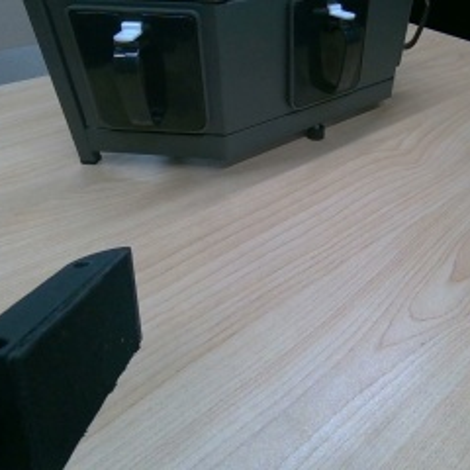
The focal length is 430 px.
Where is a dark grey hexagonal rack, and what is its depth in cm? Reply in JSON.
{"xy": [218, 79], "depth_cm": 32.5}
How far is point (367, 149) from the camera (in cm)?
43.0
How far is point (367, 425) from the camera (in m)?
0.21
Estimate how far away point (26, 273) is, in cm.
27.9
